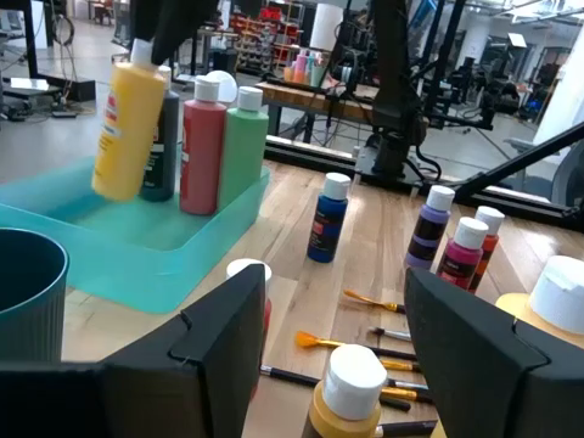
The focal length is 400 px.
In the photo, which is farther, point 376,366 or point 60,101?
point 60,101

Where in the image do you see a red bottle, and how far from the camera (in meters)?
(203, 140), 0.472 meters

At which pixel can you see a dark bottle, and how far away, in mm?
[163, 145], 498 mm

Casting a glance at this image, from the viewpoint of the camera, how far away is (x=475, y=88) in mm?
3315

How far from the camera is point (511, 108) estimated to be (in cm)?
345.6

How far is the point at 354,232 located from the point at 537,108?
3.951 metres

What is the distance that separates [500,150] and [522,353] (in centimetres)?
358.0

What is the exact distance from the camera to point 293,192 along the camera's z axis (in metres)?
0.639

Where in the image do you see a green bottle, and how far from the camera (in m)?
(245,140), 0.463 m

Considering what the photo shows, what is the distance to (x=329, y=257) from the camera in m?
0.467

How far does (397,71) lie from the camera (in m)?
0.619

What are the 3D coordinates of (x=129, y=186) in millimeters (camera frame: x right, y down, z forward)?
(-170, -34, 417)

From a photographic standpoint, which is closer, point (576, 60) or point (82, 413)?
point (82, 413)

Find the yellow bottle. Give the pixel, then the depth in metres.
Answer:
(130, 116), 0.383 metres

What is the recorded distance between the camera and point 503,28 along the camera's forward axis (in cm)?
353.9

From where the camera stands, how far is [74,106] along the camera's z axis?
11.261ft

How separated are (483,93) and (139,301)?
3587 millimetres

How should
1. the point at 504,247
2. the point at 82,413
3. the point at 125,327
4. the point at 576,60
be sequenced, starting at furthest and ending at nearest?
the point at 576,60
the point at 504,247
the point at 125,327
the point at 82,413

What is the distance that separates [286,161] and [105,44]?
15.330 feet

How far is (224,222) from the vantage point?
1.342 ft

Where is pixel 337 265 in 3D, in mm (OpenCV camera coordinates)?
(55, 56, 469)
